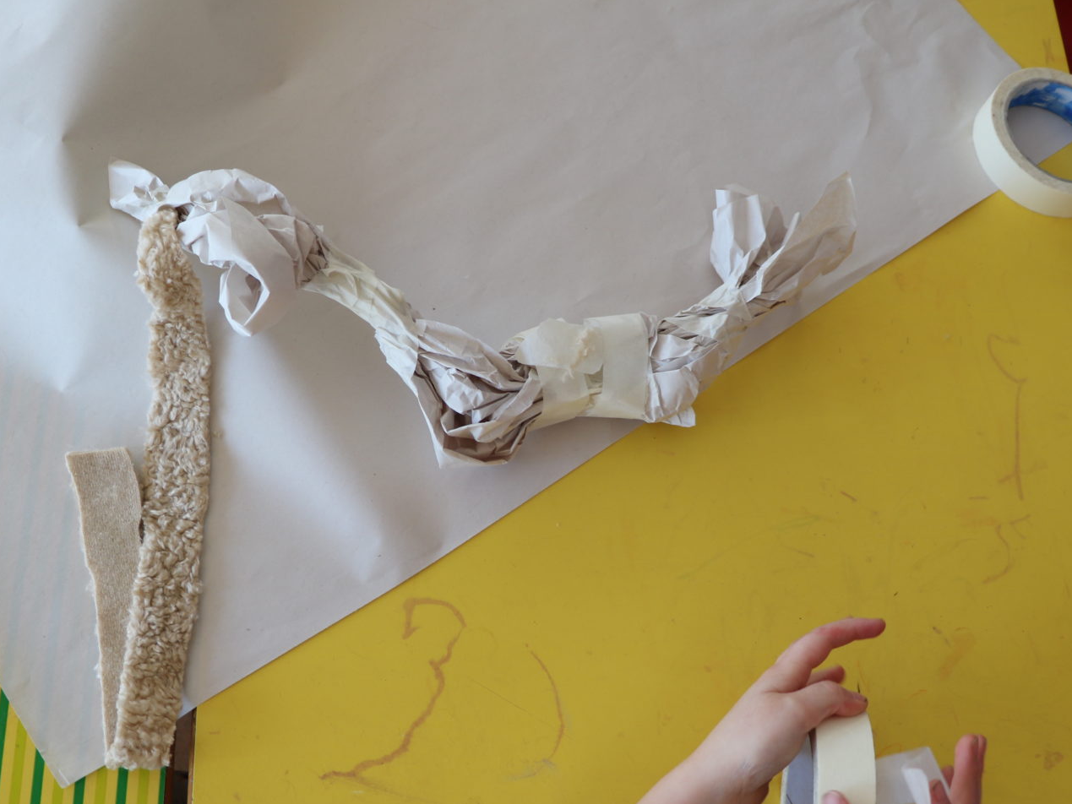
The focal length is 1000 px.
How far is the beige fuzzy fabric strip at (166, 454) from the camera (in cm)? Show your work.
Edges: (176, 214), (148, 767)
True size: about 34.7 cm
Size in the image = sqrt((176 - 148)^2 + (767 - 214)^2) = 554 px
Depth = focal length * true size / size in the image = 1000 * 34.7 / 554 = 62.6 cm
